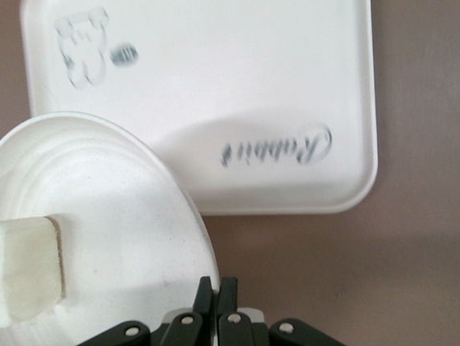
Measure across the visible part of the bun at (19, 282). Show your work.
Physical size ≈ 6.2 cm
Endpoints: (15, 219), (22, 321)
Apparent size = sqrt((22 - 15)^2 + (321 - 219)^2) = 102 px
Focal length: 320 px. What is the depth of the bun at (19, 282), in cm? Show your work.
Depth = focal length * physical size / apparent size = 320 * 6.2 / 102 = 19.5 cm
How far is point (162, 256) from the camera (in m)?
0.167
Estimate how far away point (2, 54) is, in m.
0.325
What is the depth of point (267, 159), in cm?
24.2
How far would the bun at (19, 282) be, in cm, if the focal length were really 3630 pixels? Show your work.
Depth = focal length * physical size / apparent size = 3630 * 6.2 / 102 = 220.6 cm
